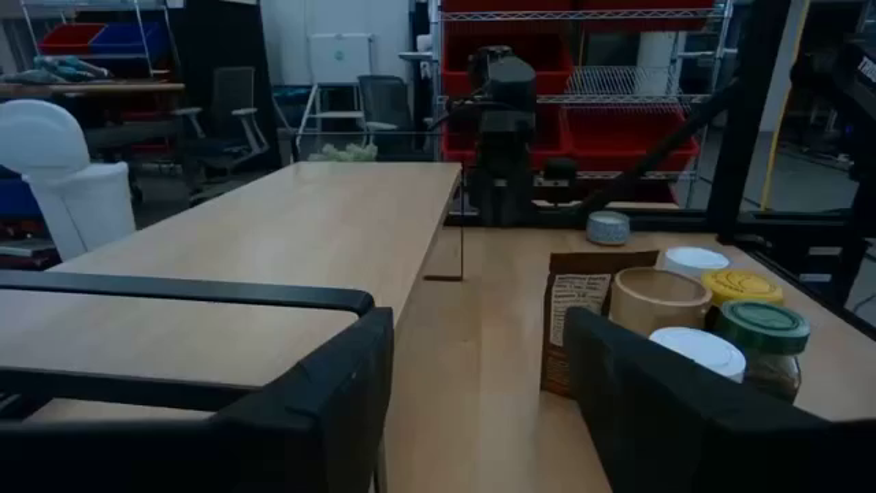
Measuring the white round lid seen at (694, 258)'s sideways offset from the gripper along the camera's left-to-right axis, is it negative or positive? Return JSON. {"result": "positive"}
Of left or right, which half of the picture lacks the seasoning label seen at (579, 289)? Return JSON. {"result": "left"}
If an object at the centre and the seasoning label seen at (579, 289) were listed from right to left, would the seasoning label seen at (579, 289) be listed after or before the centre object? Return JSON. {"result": "before"}
